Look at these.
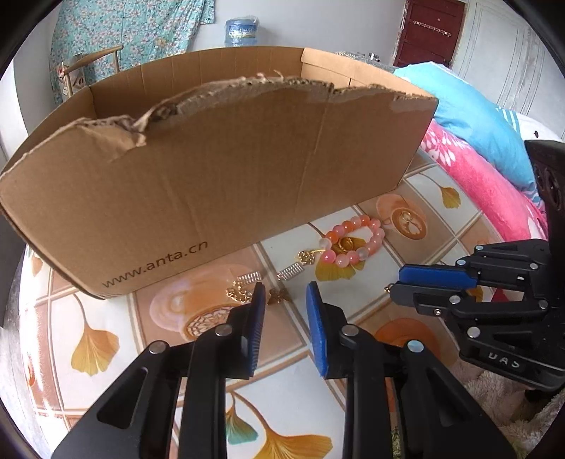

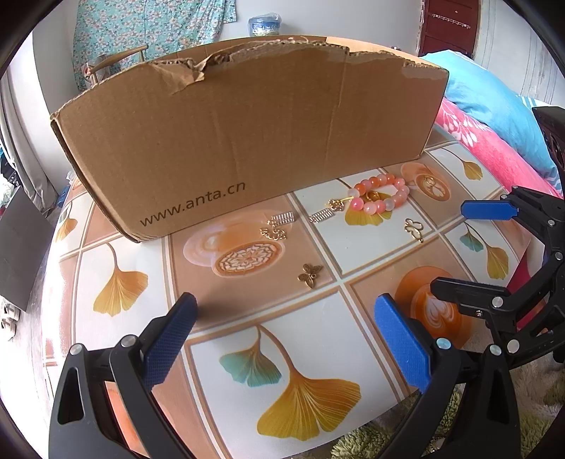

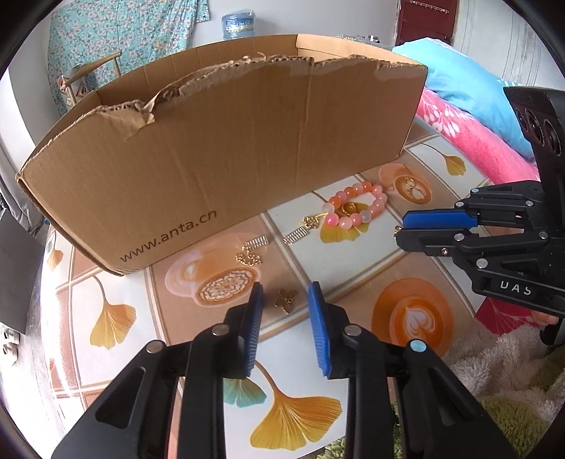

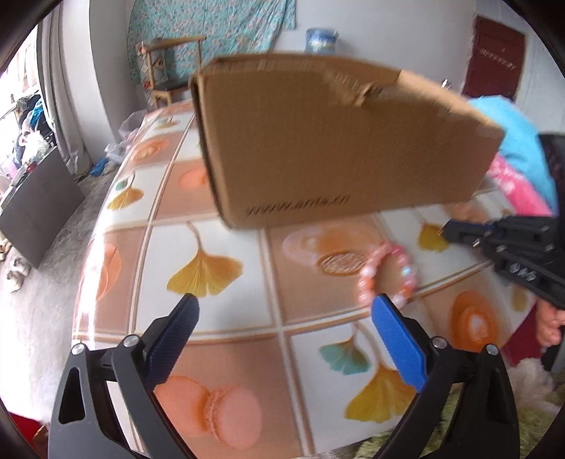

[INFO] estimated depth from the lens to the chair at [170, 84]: 852 mm
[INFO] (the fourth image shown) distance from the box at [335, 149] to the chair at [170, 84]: 1250 mm
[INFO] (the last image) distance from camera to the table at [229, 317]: 117 mm
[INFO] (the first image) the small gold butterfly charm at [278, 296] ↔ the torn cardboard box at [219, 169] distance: 83 mm
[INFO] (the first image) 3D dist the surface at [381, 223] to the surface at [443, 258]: 72 mm
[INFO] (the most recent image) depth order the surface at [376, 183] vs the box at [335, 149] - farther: the surface at [376, 183]
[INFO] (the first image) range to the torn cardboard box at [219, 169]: 88 mm
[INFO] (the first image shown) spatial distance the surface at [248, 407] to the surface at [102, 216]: 119 mm
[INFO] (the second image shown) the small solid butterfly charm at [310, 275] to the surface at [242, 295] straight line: 41 mm
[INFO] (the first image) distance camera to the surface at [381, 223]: 180 mm
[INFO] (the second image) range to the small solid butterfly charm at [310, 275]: 124 mm
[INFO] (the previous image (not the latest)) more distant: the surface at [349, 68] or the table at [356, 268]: the table at [356, 268]
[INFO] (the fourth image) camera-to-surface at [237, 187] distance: 125 mm
